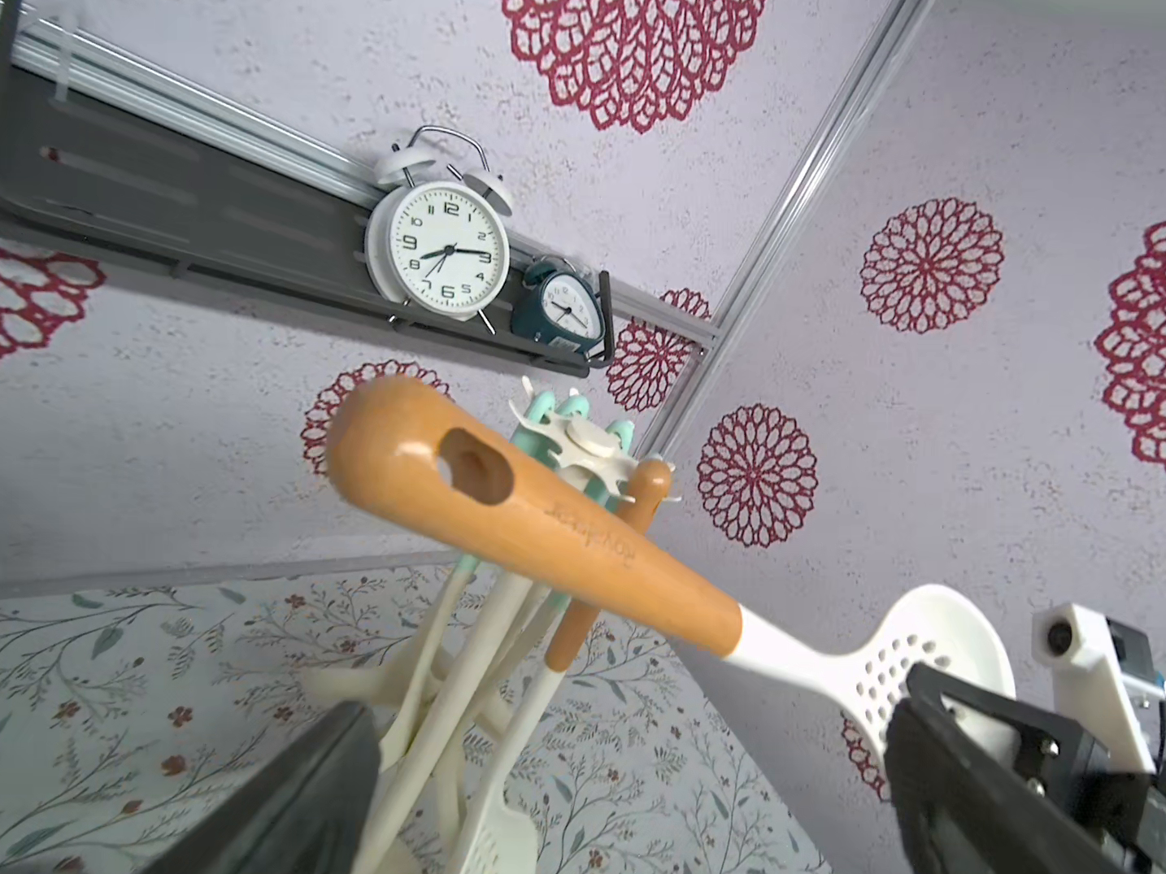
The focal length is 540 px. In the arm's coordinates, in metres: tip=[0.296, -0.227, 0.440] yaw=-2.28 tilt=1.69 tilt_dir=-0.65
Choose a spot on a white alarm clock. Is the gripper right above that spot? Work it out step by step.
White alarm clock: pixel (437, 242)
Going straight down, the gripper lands: below the image
Gap right in the image: about -0.175 m
Gap up in the image: about 0.387 m
Image right, in the arm's axes = (cos(yaw), sin(yaw)) = (cos(-2.28), sin(-2.28)) = (-0.651, -0.759)
Image up, in the arm's axes = (-sin(yaw), cos(yaw)) = (0.759, -0.651)
Move = gap right * image right + gap up * image up = -0.175 * (-0.651, -0.759) + 0.387 * (0.759, -0.651) = (0.408, -0.119) m
Target = tip + move = (0.296, -0.227) + (0.408, -0.119) = (0.704, -0.346) m
Distance to move = sqrt(0.408^2 + (-0.119)^2) = 0.425 m
Lined up (within 0.02 m)? 0.425 >= 0.02, so no
